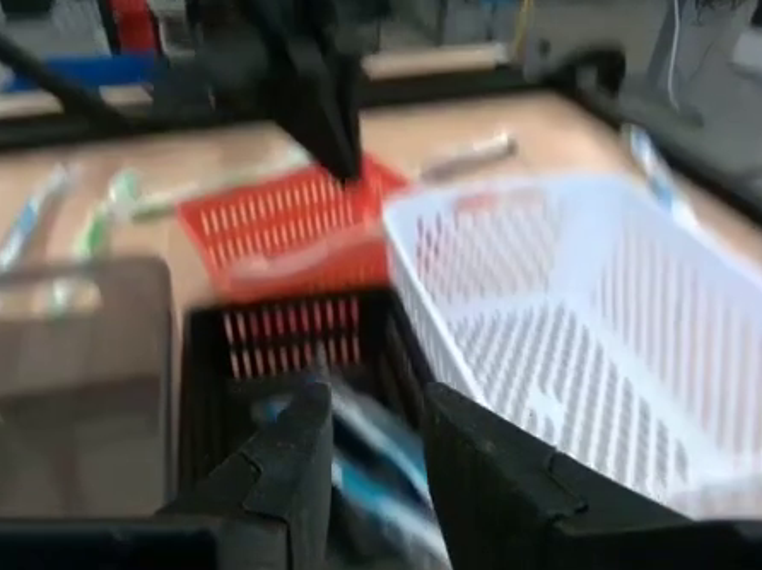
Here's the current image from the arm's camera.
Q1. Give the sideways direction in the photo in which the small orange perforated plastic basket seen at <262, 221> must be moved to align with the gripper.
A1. right

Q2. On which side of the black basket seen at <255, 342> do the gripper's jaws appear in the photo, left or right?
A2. right

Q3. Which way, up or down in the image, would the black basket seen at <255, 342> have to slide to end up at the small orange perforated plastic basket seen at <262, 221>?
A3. up

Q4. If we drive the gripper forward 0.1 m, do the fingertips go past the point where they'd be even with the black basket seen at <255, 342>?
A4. No

